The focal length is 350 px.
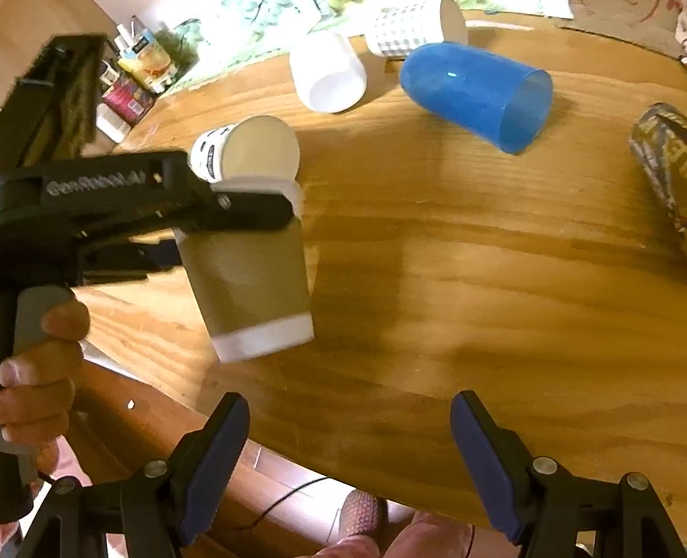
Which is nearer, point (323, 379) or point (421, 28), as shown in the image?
point (323, 379)

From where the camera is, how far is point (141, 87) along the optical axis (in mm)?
526

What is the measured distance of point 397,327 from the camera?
7.78 inches

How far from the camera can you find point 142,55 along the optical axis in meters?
0.47

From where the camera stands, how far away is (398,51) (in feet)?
0.92

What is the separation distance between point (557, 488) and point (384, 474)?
0.12 m

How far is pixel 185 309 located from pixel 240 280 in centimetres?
15.0

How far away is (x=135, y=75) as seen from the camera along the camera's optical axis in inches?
19.55

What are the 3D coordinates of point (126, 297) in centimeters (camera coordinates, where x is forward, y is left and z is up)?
(31.6, 23.0, -1.5)

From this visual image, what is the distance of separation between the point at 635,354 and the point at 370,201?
19.9 cm

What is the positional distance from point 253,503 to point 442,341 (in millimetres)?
1036

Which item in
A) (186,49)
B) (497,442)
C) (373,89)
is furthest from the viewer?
(186,49)

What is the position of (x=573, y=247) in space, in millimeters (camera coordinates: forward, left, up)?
(175, -138, 21)

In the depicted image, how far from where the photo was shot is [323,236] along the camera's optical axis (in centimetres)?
24.4

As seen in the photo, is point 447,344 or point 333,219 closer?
point 447,344

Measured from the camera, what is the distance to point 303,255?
0.17 m

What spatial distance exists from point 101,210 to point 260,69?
0.43 meters

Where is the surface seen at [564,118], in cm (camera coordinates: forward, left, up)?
(21.2, -17.2, 13.1)

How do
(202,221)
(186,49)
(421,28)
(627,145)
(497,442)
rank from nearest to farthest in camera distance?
(497,442) → (202,221) → (627,145) → (421,28) → (186,49)

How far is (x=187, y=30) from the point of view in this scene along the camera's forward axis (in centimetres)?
48.9

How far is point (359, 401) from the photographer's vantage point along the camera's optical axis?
188 mm

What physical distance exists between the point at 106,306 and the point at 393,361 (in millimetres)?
331

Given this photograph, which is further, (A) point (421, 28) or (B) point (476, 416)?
(A) point (421, 28)
